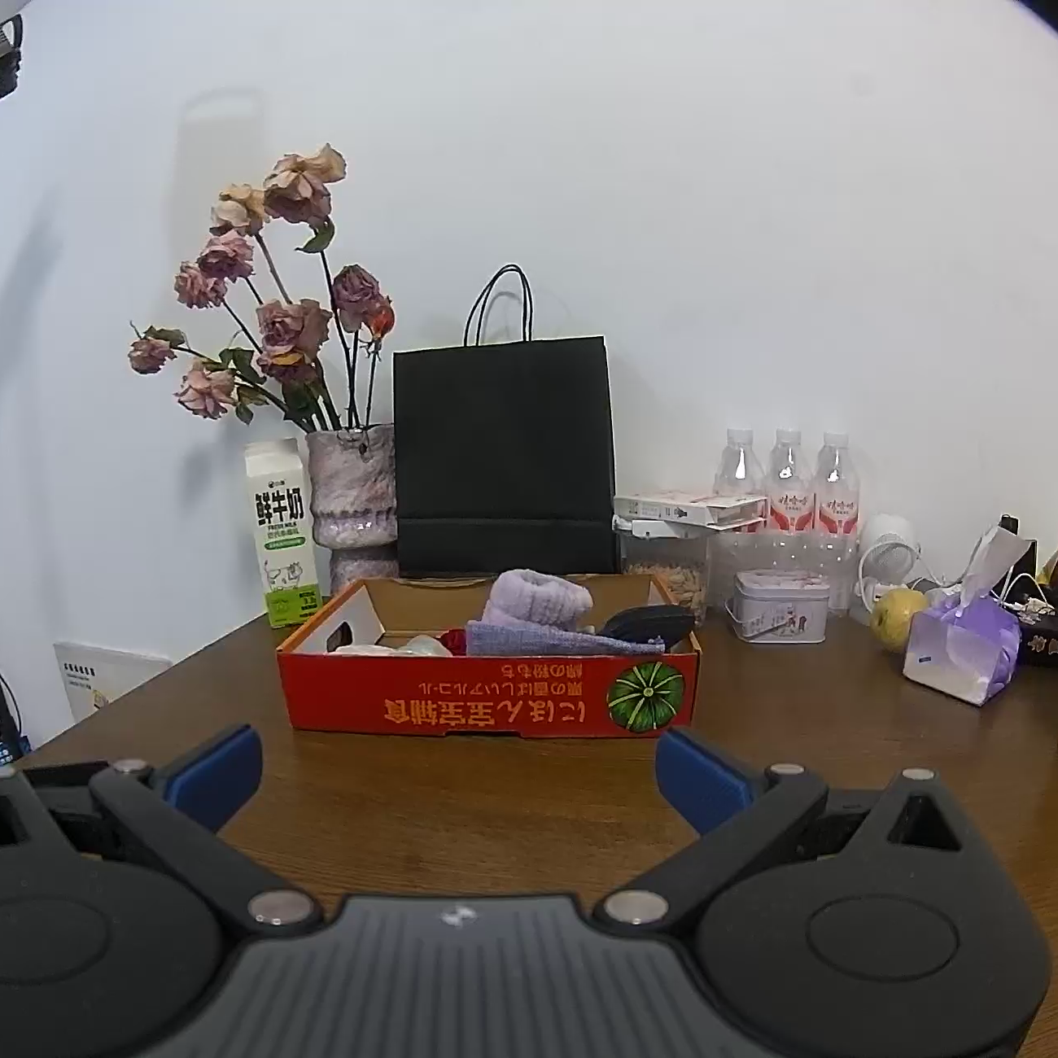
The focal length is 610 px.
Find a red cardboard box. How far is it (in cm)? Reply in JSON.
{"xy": [370, 696], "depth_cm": 45.8}
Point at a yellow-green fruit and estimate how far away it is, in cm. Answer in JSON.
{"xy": [899, 604], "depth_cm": 50.3}
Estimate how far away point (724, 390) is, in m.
0.658
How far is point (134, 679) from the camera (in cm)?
110.4
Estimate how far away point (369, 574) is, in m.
0.753
